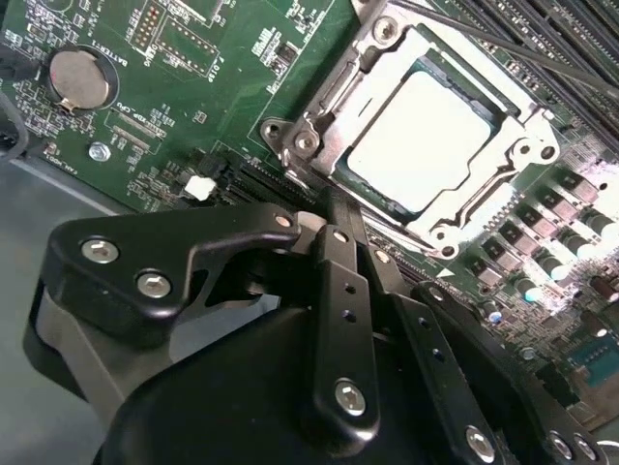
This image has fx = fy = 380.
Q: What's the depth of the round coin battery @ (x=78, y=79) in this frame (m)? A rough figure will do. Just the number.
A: 0.14
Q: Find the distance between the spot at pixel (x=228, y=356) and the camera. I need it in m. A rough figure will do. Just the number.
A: 0.07
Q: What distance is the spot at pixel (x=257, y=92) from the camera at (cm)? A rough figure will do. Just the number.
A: 14
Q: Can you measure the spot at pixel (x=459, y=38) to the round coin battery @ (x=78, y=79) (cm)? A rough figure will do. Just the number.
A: 14
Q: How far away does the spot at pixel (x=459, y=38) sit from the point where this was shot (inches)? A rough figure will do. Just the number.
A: 5
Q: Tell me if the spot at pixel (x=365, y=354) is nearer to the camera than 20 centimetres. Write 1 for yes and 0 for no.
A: 1
